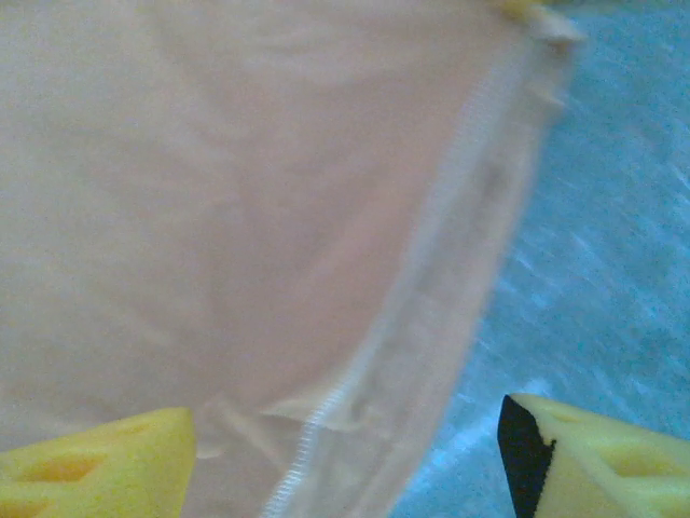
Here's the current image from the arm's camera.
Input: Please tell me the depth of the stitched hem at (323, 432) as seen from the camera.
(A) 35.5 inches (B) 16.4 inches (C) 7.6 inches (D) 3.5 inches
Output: C
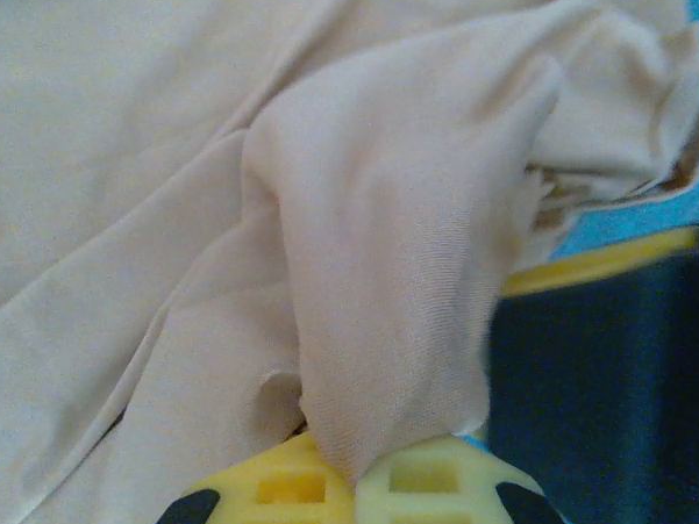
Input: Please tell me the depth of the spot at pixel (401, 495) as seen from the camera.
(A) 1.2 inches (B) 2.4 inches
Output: B
